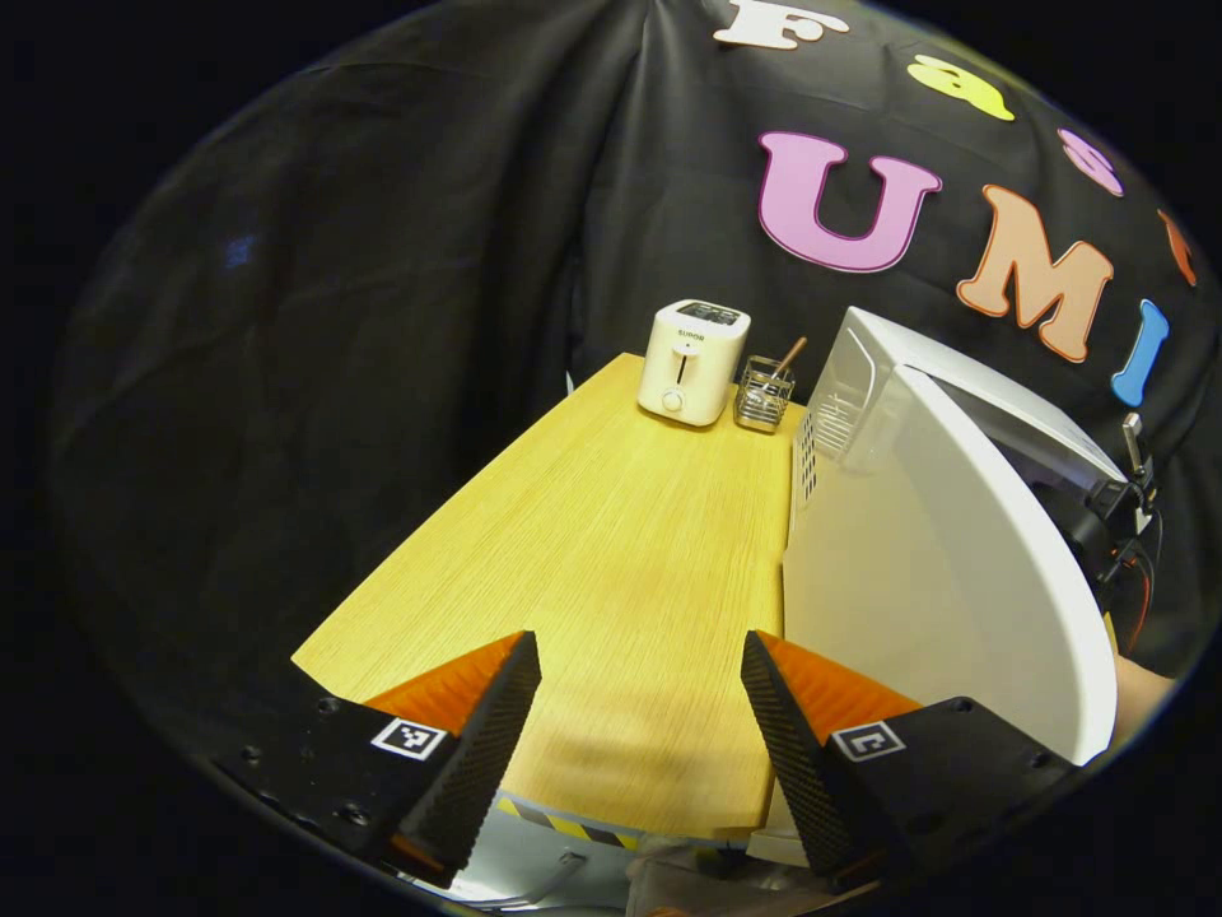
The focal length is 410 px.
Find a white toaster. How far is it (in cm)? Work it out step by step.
Pixel: (693, 361)
Edges: (646, 351), (733, 373)
Apparent size = √((733 - 646)² + (373 - 351)²) = 90 px
Real size ≈ 12.0 cm
Distance from the camera = focal length × real size / apparent size = 410 × 12.0 / 90 = 54.7 cm
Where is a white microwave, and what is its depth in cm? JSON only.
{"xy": [849, 382], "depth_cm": 36.1}
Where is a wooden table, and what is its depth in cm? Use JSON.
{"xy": [607, 548], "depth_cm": 36.1}
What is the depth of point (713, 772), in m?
0.200
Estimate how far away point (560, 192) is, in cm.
53.1
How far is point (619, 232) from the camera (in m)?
0.634
